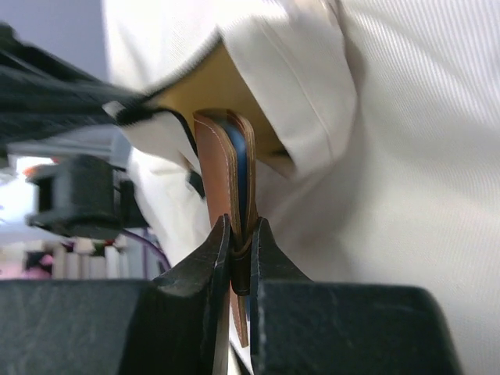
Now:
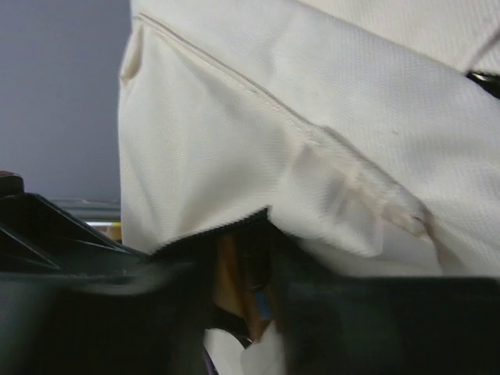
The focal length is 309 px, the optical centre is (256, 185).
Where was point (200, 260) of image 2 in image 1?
on the gripper
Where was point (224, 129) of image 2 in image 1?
out of view
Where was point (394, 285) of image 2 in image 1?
on the gripper
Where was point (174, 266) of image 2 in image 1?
on the gripper
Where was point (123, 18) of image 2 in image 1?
out of view
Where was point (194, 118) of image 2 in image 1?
out of view
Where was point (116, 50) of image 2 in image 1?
out of view
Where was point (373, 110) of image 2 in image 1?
out of view
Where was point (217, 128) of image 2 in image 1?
out of view
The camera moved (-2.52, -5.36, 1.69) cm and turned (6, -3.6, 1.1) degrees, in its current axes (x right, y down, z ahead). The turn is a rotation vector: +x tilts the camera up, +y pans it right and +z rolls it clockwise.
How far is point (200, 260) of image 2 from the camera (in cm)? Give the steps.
Match in image 1: it moves with the camera, so can't triangulate
Depth by eye ~ 9.2 cm
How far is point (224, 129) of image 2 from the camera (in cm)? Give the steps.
Match in image 1: out of view, so can't triangulate
Depth by eye ~ 12.1 cm
